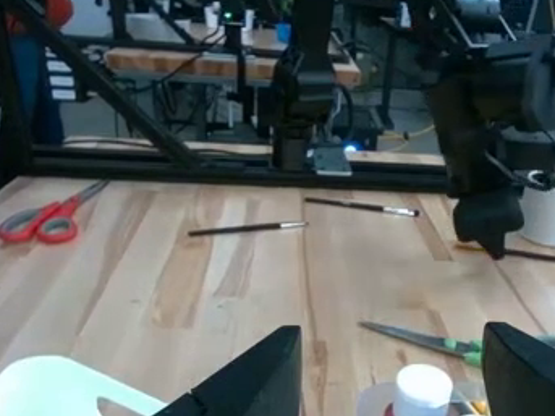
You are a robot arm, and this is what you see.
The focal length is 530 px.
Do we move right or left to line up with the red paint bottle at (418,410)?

right

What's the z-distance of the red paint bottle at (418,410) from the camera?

9.5 inches

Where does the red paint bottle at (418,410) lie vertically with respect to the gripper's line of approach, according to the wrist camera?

down: 3.6 inches

